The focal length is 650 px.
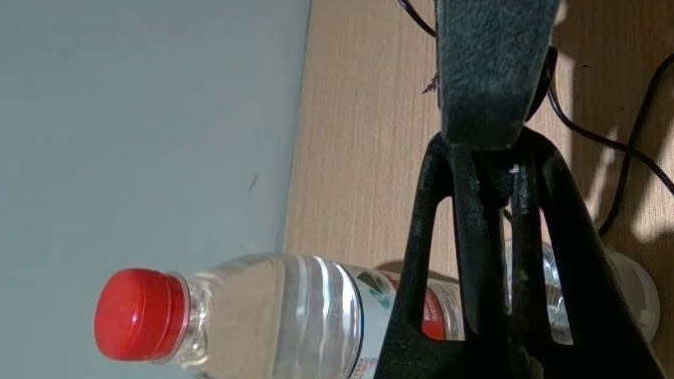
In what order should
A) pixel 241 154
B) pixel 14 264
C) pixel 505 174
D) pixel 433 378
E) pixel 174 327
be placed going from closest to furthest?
pixel 433 378, pixel 505 174, pixel 174 327, pixel 14 264, pixel 241 154

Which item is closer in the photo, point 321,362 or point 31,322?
point 321,362

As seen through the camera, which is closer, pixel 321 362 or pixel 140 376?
pixel 321 362

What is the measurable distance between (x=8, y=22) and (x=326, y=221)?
0.828ft

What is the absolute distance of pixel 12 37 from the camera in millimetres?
453

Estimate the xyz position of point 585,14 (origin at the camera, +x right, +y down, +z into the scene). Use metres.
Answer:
(0.149, -0.106, 0.373)

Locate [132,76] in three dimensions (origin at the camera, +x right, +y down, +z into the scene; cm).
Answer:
(-14.7, -8.3, 50.1)

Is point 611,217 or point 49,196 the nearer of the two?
point 611,217

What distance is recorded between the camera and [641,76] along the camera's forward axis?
13.17 inches

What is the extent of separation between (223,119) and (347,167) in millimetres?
110

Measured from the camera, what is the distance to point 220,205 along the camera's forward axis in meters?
0.532

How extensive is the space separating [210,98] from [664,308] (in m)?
0.376

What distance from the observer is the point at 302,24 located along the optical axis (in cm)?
61.3

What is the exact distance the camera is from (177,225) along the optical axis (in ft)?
1.659

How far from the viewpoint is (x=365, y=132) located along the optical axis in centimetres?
51.0

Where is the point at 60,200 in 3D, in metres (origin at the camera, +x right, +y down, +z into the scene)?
(-0.179, 0.007, 0.456)

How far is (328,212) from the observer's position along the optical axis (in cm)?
52.1

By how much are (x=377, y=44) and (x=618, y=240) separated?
0.891 feet

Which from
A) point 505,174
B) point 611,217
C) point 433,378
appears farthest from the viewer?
point 611,217

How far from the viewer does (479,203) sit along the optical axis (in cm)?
10.5

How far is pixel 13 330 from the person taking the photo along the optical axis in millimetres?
429

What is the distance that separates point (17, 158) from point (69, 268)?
0.251 feet

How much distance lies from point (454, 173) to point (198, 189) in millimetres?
427
